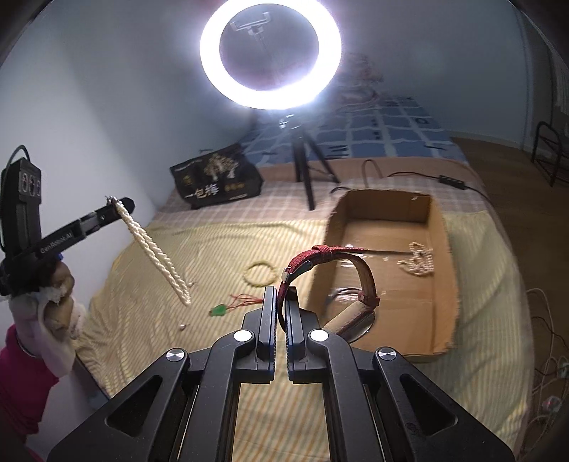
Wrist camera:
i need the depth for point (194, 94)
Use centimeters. 78.0 centimeters
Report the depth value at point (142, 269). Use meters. 0.484 meters
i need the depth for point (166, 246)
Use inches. 20.5 inches
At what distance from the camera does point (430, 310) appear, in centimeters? 23.0 centimeters
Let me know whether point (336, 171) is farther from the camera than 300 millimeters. Yep
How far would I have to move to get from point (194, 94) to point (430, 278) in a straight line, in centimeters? 106.0 centimeters
